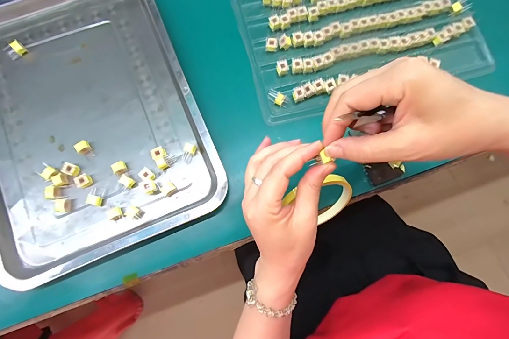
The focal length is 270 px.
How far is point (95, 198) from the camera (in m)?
0.33
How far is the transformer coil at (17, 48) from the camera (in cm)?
37.5
